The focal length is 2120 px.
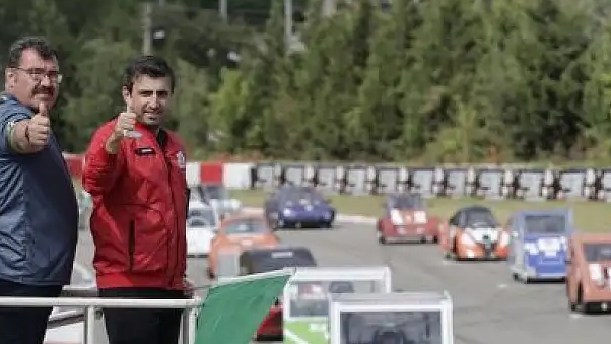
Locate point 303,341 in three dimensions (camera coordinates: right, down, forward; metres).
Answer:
(-0.02, 2.43, 30.45)

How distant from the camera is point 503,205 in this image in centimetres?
7457

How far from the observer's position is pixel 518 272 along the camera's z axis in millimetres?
49099

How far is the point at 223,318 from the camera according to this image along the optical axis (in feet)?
23.4

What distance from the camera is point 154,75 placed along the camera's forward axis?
7701mm

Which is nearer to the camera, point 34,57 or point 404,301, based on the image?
point 34,57

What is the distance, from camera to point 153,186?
7659 mm

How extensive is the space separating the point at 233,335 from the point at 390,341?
18620 millimetres

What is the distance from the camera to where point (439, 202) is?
78.3 m

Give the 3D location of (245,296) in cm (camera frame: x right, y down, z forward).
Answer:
(-20, 42, 720)

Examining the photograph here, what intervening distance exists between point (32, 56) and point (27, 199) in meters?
0.58

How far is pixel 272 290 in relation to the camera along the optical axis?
724 cm

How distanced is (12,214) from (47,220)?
0.41ft

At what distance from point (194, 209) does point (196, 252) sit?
2531 mm

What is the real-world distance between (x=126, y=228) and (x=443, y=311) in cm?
1833

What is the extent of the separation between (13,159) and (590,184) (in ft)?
217

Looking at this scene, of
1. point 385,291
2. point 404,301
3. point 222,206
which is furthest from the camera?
point 222,206

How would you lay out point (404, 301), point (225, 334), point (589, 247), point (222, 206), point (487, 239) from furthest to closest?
point (222, 206)
point (487, 239)
point (589, 247)
point (404, 301)
point (225, 334)

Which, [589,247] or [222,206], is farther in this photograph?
[222,206]

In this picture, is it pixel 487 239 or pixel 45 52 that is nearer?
pixel 45 52

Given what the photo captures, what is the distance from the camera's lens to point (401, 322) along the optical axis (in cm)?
2586

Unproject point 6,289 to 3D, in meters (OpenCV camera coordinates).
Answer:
(-1.06, 0.42, 7.53)

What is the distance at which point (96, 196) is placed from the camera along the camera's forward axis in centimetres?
766
